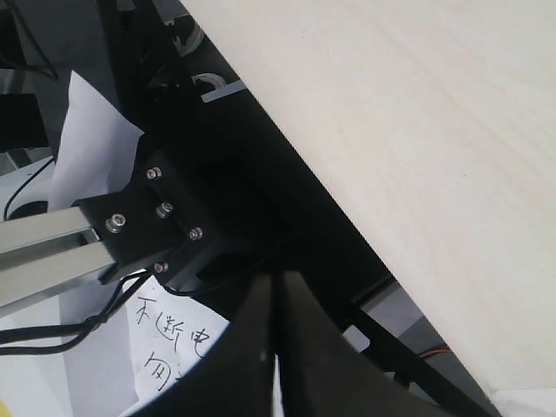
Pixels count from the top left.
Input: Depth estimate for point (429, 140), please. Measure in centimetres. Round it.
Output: 25 centimetres
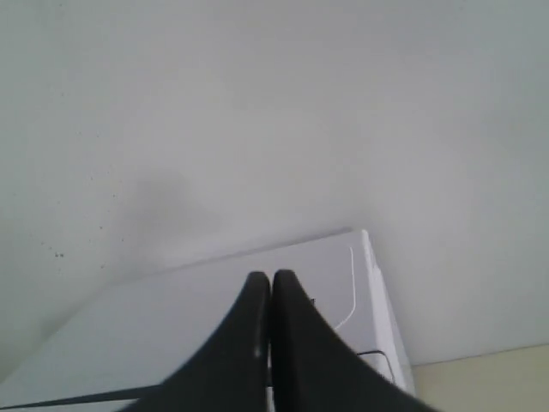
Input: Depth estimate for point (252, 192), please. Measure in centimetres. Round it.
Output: 64 centimetres
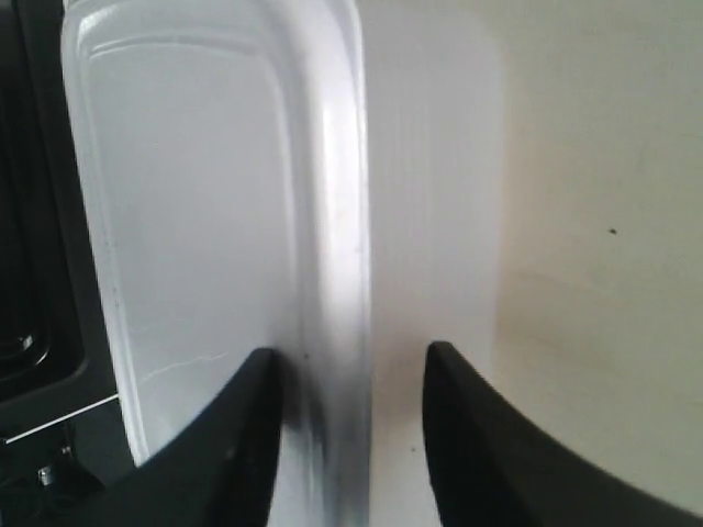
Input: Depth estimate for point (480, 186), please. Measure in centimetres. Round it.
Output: 14 centimetres
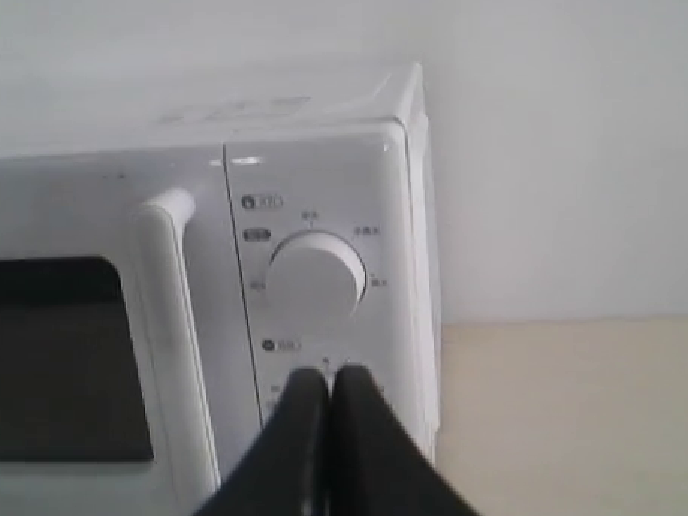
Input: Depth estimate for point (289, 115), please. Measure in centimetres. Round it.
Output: 38 centimetres
